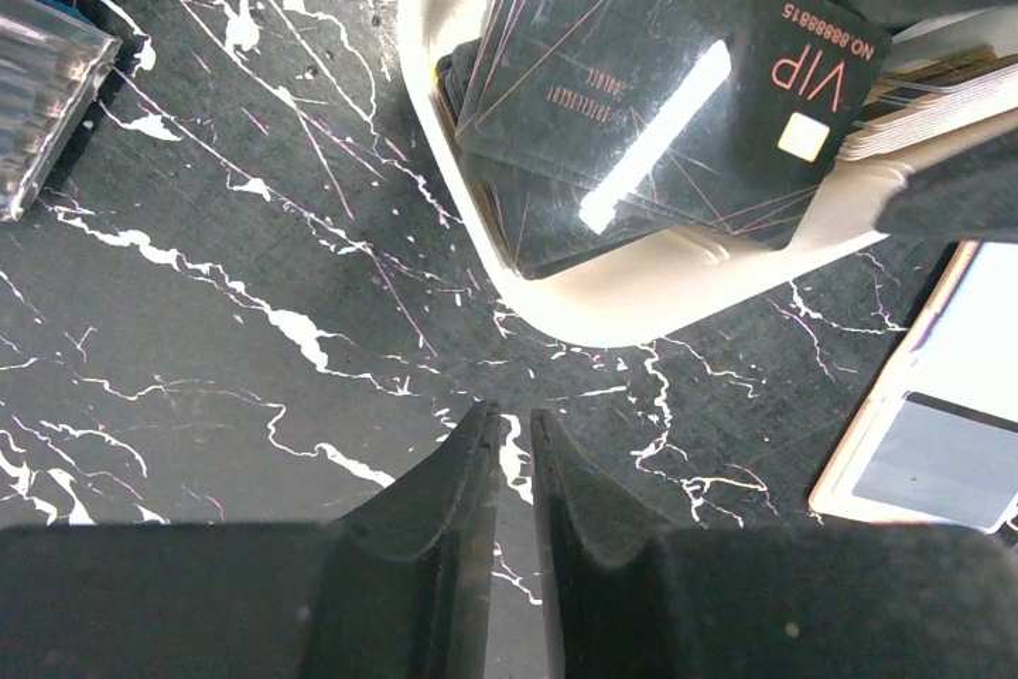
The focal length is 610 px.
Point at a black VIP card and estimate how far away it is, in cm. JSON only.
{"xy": [600, 70], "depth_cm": 13.3}
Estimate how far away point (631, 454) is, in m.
0.261
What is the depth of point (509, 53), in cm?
13.0
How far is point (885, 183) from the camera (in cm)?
15.9
